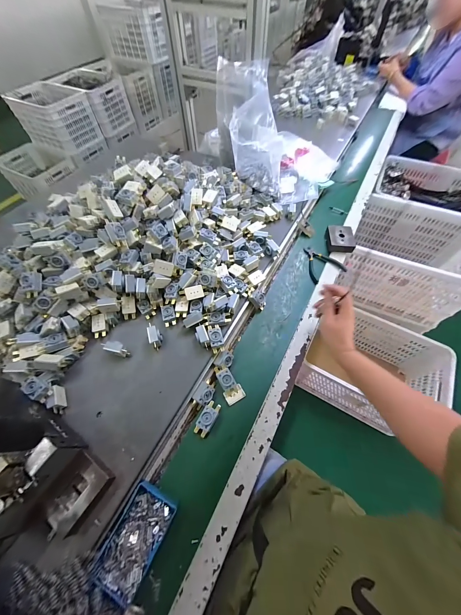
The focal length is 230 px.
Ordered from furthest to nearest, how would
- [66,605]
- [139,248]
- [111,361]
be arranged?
[139,248]
[111,361]
[66,605]

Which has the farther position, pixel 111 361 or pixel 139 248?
pixel 139 248

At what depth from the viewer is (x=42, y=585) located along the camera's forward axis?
0.29 meters

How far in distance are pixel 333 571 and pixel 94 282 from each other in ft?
1.80

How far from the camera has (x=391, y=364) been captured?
1.16 meters

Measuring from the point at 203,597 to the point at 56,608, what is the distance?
0.591ft

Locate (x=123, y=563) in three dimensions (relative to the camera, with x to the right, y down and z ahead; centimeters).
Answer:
(-14.9, 35.5, 31.7)

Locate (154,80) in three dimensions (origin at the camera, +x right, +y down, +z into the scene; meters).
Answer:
(-0.643, -1.920, 1.931)

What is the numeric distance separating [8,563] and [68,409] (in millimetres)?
188

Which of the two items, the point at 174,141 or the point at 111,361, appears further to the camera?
the point at 174,141

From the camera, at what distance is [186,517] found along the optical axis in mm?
358

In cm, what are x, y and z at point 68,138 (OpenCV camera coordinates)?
(-117.4, -122.3, 165.3)

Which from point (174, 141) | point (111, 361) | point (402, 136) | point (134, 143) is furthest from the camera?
point (134, 143)

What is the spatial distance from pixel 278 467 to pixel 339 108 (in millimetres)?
1334

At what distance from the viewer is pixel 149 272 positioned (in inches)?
19.49

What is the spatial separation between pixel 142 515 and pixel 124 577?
6.4 centimetres

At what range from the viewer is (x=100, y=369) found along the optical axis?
44.3 centimetres

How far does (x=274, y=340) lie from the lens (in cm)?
50.6

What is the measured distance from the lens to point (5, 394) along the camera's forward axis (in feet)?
1.18

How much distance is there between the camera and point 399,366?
112.6 cm

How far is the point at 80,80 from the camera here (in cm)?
177.7

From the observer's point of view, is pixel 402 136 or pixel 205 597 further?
pixel 402 136

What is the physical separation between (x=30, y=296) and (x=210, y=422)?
42.6 centimetres
